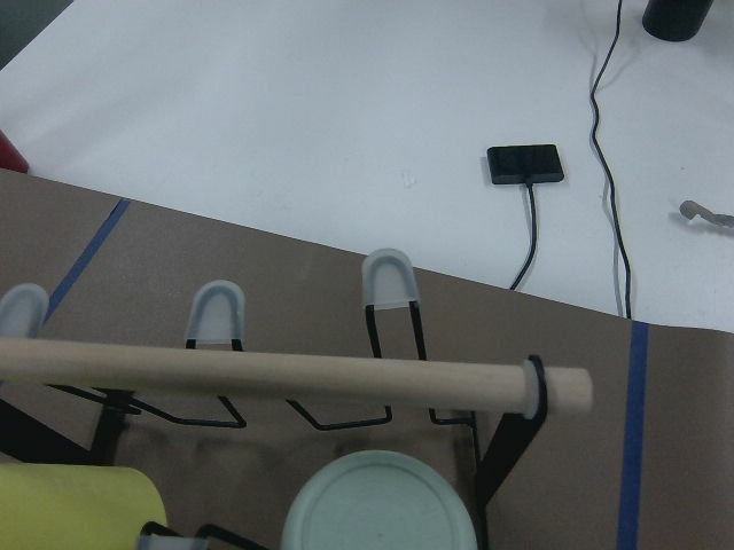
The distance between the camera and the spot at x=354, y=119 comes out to 627 millimeters.
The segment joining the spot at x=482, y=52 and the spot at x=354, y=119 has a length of 201 millimeters.
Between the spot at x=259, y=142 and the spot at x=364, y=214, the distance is 164 millimeters.
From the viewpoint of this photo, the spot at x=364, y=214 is 547 millimeters away.
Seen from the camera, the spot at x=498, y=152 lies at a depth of 572 millimeters.
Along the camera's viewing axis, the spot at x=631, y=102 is 620 millimeters out.
